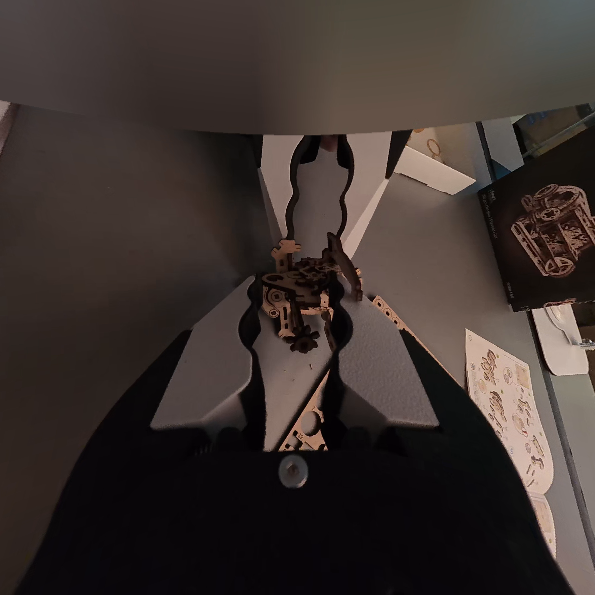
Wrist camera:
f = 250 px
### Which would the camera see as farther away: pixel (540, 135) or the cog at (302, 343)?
Pixel (540, 135)

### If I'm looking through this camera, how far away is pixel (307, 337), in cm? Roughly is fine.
About 14 cm

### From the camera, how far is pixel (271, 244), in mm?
About 201 mm

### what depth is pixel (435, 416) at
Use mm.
About 64 mm

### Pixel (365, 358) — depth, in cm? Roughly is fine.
About 8 cm

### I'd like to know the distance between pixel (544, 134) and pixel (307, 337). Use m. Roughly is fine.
About 3.94 m

